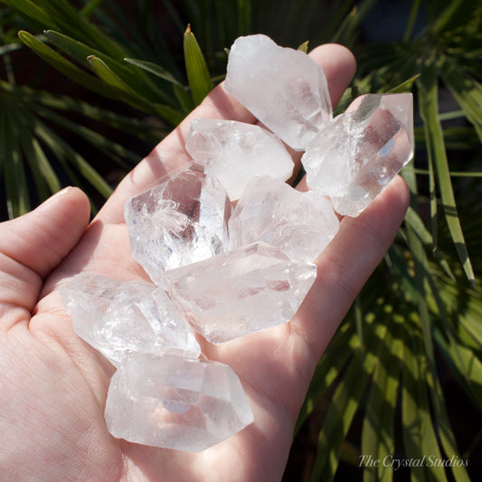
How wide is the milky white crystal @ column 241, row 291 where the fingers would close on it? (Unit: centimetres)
Just about 2.5 centimetres.
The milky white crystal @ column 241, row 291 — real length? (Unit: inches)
Around 1.6 inches long.
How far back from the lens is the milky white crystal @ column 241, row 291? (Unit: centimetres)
I'd estimate 20.9 centimetres.
